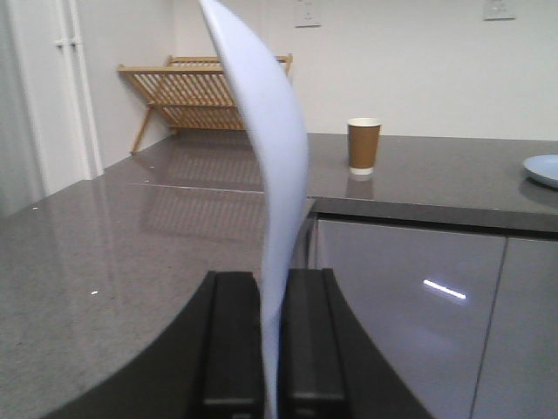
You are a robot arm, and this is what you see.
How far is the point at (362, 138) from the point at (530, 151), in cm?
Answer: ~56 centimeters
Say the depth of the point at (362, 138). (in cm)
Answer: ~107 centimeters
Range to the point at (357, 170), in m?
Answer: ~1.11 meters
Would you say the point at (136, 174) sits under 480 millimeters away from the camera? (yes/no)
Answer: no
